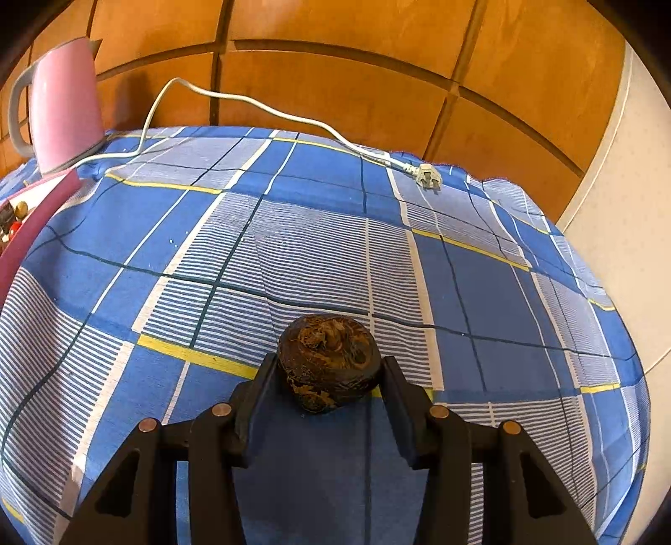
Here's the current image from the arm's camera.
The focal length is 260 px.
breadth of the dark brown wrinkled fruit - 1.7 inches
the blue checked tablecloth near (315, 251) observed depth - 7.2 inches
